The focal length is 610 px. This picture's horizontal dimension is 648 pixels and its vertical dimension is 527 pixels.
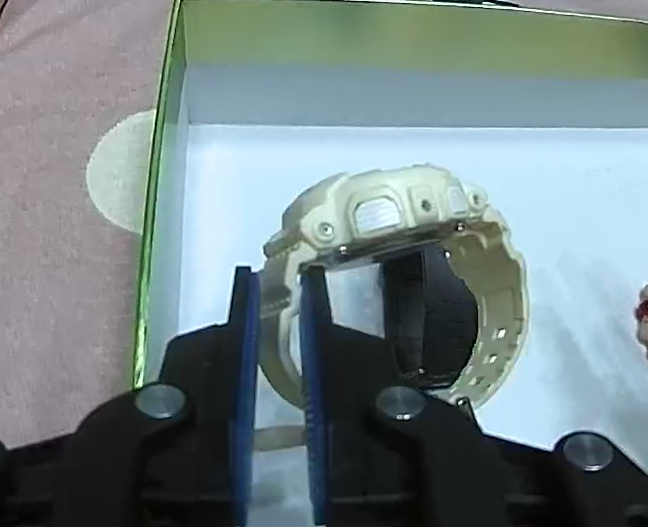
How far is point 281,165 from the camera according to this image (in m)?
0.257

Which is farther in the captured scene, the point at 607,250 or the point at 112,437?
the point at 607,250

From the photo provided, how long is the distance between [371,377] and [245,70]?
0.171 metres

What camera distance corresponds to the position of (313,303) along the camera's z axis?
0.358 ft

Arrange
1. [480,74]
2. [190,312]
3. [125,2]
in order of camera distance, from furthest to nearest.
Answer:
[125,2]
[480,74]
[190,312]

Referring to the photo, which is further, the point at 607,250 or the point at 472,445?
the point at 607,250

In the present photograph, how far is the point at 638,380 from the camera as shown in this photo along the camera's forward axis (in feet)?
0.748

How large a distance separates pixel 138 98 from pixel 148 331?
15.9 centimetres

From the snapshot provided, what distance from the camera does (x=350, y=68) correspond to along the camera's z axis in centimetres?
23.7

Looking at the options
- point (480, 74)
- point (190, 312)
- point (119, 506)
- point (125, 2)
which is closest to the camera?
point (119, 506)

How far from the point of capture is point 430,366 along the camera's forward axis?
18.8 centimetres

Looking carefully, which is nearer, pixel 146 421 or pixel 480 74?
pixel 146 421

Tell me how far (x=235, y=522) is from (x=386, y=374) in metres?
0.033

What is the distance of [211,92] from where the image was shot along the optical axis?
0.792ft

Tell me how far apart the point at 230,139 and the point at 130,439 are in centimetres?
19.9

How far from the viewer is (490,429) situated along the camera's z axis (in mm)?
214

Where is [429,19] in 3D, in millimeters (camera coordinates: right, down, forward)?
(42, -91, 217)

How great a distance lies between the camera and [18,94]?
25.9 cm

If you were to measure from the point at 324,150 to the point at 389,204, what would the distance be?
14.9cm

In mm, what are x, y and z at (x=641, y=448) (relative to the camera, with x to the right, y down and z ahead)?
(126, 80, 214)

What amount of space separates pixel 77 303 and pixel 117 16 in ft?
0.544

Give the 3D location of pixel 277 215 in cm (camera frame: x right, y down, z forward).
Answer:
(-1.9, -1.9, 24.6)

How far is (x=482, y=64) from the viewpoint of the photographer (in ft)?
0.790
